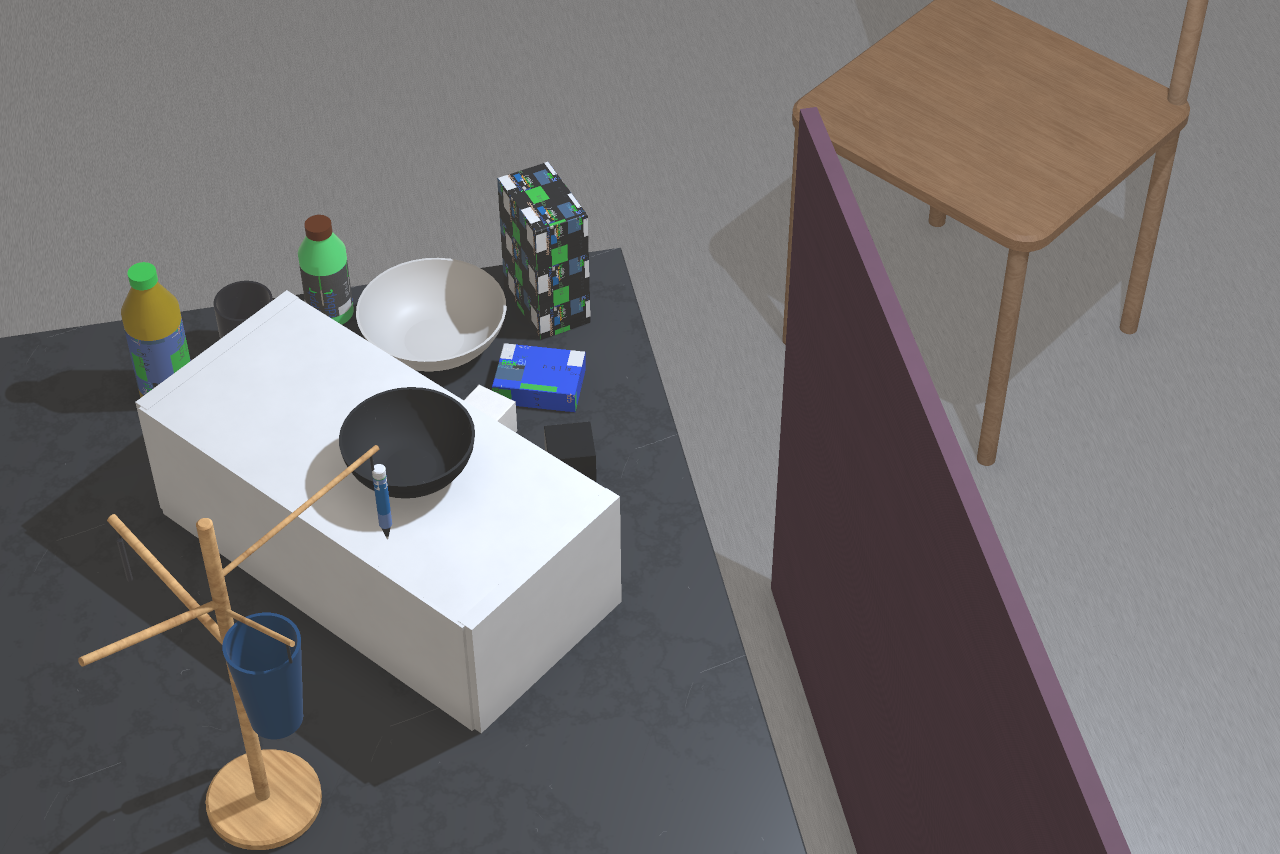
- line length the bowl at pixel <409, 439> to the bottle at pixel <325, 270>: 36 cm
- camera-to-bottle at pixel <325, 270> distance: 255 cm
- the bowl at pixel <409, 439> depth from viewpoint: 227 cm
